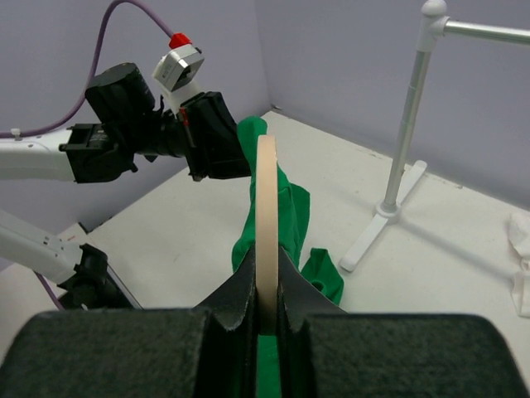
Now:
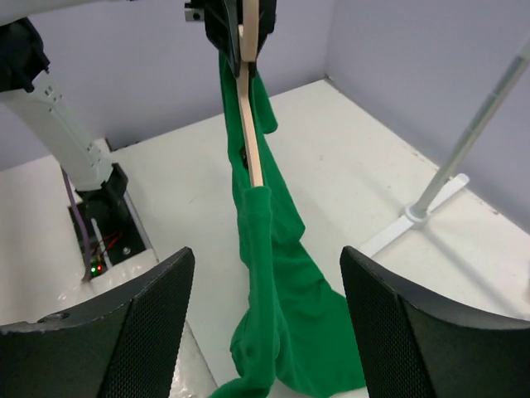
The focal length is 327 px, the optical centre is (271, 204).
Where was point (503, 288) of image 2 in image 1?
[487, 255]
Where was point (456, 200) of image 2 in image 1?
[421, 186]
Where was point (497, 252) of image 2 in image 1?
[472, 223]
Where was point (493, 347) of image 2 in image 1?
on the gripper
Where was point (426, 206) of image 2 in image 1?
[394, 200]
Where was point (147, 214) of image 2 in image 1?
[135, 283]
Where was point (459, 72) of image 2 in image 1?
[385, 73]
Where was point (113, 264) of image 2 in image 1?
hidden
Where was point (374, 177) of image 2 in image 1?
[341, 186]
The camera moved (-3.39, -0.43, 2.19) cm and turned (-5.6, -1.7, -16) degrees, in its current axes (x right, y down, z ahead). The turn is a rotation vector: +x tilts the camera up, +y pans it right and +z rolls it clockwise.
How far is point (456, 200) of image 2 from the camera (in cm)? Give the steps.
Match in image 1: (421, 186)
Lens distortion: small
With the camera's turn undone = (421, 186) rotated by (5.6, 1.7, 16) degrees = (437, 198)
Parallax in x = 437 - 456 = -19 px
Pixels from centre = 437 - 271 = 166 px
Depth = (focal length * move right - pixels from centre * move ahead) / parallax = (327 * (-3.39) - 166 * 2.19) / (-19) = (-1108.53 - 363.54) / (-19) = -1472.07 / (-19) = 77.5 cm
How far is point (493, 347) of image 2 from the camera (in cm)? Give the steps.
Match in image 1: it moves with the camera, so can't triangulate
Depth ≈ 5.1 cm
